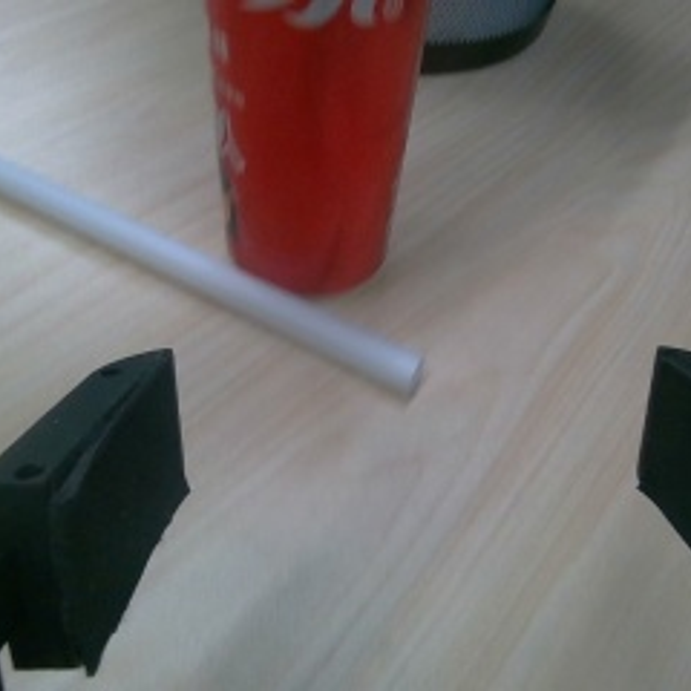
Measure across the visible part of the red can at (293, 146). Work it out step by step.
Real span ≈ 5.4 cm
Edges: (220, 146), (404, 146)
Span in pixels = 404 - 220 = 184 px
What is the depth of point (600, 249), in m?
0.244
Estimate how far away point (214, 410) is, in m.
0.188
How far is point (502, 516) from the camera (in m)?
0.175
